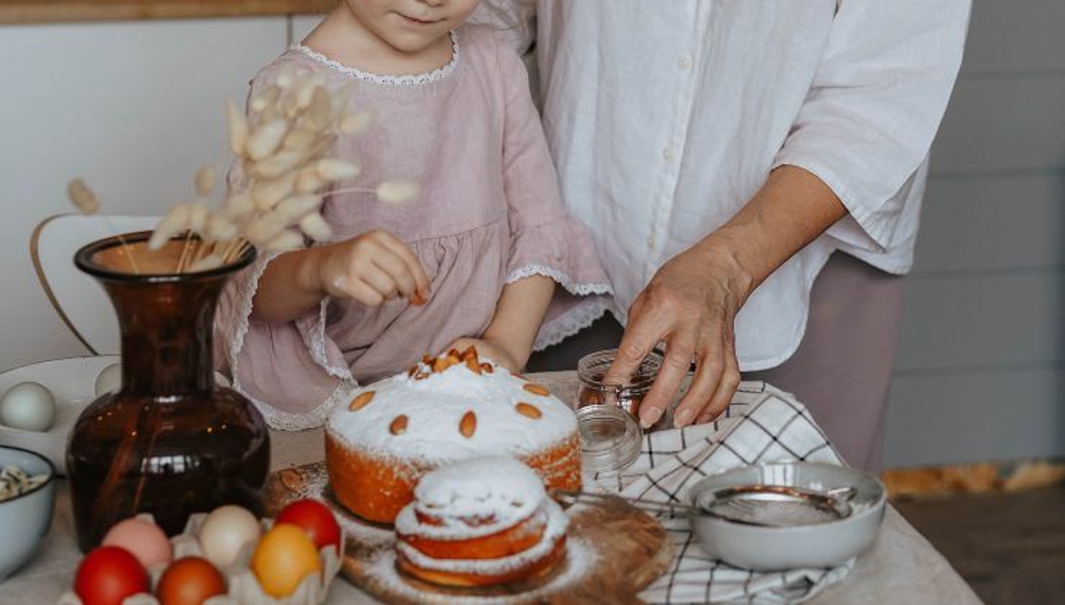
the depth at the orange egg near [284, 559] (centimeters)? A rough figure will do. Spell it out.
=> one hundred fifty-five centimetres
the depth at the pink egg near [140, 540] (centimeters)? A rough figure will do. Spell it out.
=> one hundred fifty-eight centimetres
the depth at the brown glass vase (centimeters)? A rough figure will do. Spell it out.
=> one hundred sixty-seven centimetres
the depth at the ceramic bowl near [795, 536] (centimeters)? A rough figure will do. Spell it out.
=> one hundred sixty-one centimetres
the depth at the point at [271, 382] (centimeters)? A rough figure will do. Spell it out.
=> two hundred ten centimetres
the depth at the point at [418, 58] (centimeters)? A rough figure will do. Spell it out.
=> two hundred twenty centimetres
